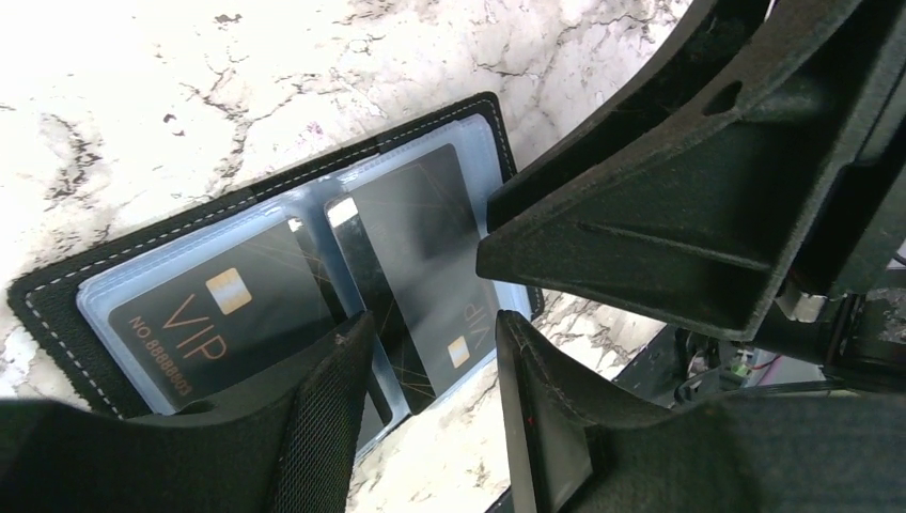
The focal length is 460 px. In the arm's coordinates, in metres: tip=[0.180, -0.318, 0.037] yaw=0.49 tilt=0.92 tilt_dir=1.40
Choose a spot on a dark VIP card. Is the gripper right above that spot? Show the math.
Dark VIP card: at (410, 207)
Spot straight below the gripper: (406, 308)
Offset right in the image: about 0.004 m
Offset up in the image: about 0.034 m
Image right, in the arm's axes = (cos(yaw), sin(yaw)) = (cos(0.49), sin(0.49)) = (0.882, 0.471)
Image up, in the arm's axes = (-sin(yaw), cos(yaw)) = (-0.471, 0.882)
Move = offset right * image right + offset up * image up = 0.004 * (0.882, 0.471) + 0.034 * (-0.471, 0.882) = (-0.012, 0.032) m
Goal = tip + move = (0.180, -0.318) + (-0.012, 0.032) = (0.168, -0.286) m
Length of the move = sqrt((-0.012)^2 + 0.032^2) = 0.034 m
Lined up (within 0.02 m)? 0.034 >= 0.02, so no
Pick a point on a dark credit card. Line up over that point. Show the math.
Dark credit card: at (240, 312)
Spot straight below the gripper: (406, 308)
Offset right in the image: about -0.053 m
Offset up in the image: about 0.009 m
Image right, in the arm's axes = (cos(yaw), sin(yaw)) = (cos(0.49), sin(0.49)) = (0.882, 0.471)
Image up, in the arm's axes = (-sin(yaw), cos(yaw)) = (-0.471, 0.882)
Move = offset right * image right + offset up * image up = -0.053 * (0.882, 0.471) + 0.009 * (-0.471, 0.882) = (-0.051, -0.017) m
Goal = tip + move = (0.180, -0.318) + (-0.051, -0.017) = (0.129, -0.335) m
Length of the move = sqrt((-0.051)^2 + (-0.017)^2) = 0.054 m
Lined up before moving (within 0.02 m)? 0.054 >= 0.02, so no
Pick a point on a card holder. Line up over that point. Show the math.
Card holder: at (45, 305)
Spot straight below the gripper: (406, 308)
Offset right in the image: about -0.094 m
Offset up in the image: about 0.017 m
Image right, in the arm's axes = (cos(yaw), sin(yaw)) = (cos(0.49), sin(0.49)) = (0.882, 0.471)
Image up, in the arm's axes = (-sin(yaw), cos(yaw)) = (-0.471, 0.882)
Move = offset right * image right + offset up * image up = -0.094 * (0.882, 0.471) + 0.017 * (-0.471, 0.882) = (-0.091, -0.029) m
Goal = tip + move = (0.180, -0.318) + (-0.091, -0.029) = (0.089, -0.347) m
Length of the move = sqrt((-0.091)^2 + (-0.029)^2) = 0.096 m
Lined up before moving (within 0.02 m)? 0.096 >= 0.02, so no
